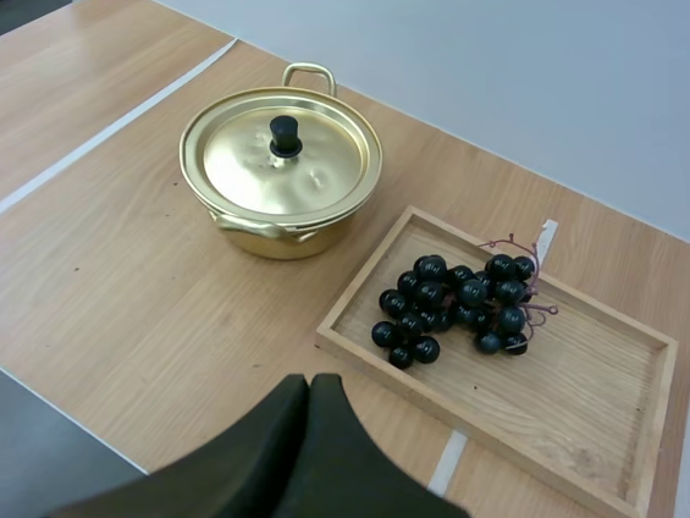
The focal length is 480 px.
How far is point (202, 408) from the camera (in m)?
0.346
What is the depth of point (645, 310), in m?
0.438
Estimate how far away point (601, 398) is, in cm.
37.4
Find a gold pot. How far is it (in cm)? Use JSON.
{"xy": [282, 174], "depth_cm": 38.3}
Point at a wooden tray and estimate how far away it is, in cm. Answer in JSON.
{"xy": [584, 385], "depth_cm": 38.0}
